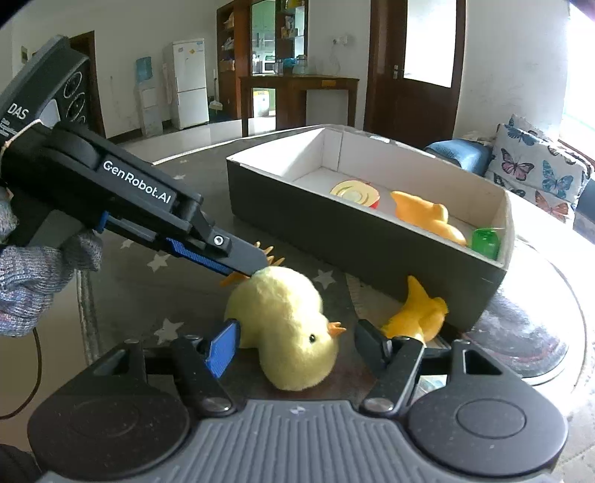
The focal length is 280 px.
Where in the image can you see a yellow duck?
(424, 213)

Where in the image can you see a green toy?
(484, 241)

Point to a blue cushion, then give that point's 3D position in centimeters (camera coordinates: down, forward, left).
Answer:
(461, 154), at (-48.2, 106.0, -76.6)

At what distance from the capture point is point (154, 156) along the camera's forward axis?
285.9 centimetres

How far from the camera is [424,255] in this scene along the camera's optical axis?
0.589 feet

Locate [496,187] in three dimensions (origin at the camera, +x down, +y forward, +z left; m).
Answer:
(-0.084, 0.260, -0.238)

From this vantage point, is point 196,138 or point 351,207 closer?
point 351,207

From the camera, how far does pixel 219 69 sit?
11.898 ft

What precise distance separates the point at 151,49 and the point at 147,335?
460.5 cm

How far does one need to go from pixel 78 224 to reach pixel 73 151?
0.181 feet

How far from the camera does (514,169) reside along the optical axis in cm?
108.2

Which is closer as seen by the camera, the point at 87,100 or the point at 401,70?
the point at 401,70

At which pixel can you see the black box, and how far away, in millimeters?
(335, 227), 219 millimeters

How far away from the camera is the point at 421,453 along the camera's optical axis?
0.039 m

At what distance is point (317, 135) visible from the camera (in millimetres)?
370

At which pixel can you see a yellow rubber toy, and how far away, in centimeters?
[417, 315], 16.2 centimeters

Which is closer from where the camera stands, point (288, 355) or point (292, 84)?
point (288, 355)

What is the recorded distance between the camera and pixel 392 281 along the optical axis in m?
0.212

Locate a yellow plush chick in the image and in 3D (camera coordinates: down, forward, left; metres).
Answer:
(286,326), at (0.032, 0.123, 0.005)

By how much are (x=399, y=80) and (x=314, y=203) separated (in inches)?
95.54

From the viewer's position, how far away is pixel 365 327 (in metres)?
0.114

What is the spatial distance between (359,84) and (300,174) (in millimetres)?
2262

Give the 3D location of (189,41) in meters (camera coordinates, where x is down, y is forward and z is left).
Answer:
(-3.078, 2.810, 1.538)
